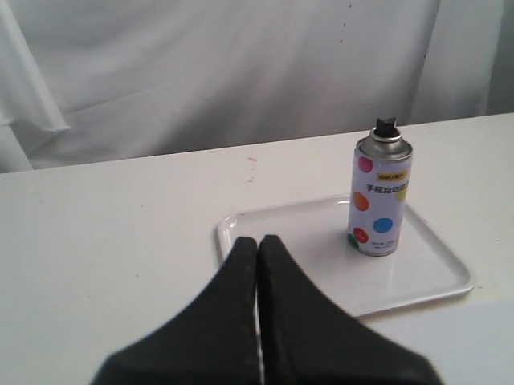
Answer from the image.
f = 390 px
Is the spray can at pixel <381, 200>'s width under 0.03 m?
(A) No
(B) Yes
(A) No
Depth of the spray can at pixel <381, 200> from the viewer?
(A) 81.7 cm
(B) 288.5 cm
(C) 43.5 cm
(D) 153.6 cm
(C) 43.5 cm
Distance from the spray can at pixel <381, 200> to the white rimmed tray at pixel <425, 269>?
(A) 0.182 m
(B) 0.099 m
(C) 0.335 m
(B) 0.099 m
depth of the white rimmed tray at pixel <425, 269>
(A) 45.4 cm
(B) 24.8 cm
(A) 45.4 cm
